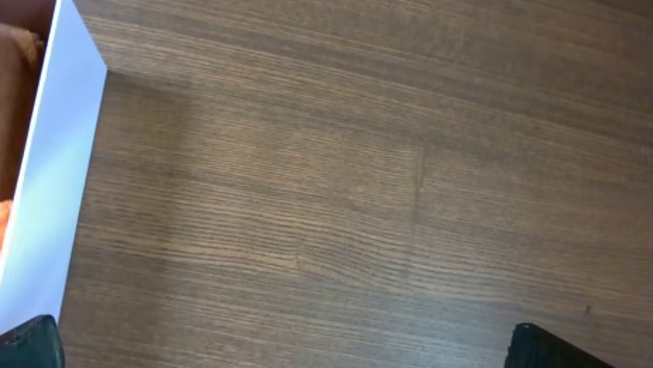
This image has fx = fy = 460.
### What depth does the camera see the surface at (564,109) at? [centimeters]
I'd estimate 36.9cm.

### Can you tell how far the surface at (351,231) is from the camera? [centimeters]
About 30.8cm.

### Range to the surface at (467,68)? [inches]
The camera is 14.0in from the surface at (467,68).

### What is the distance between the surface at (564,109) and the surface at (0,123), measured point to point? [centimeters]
37.9cm or so.

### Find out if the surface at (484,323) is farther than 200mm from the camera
Yes

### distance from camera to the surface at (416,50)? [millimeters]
Roughly 349mm.

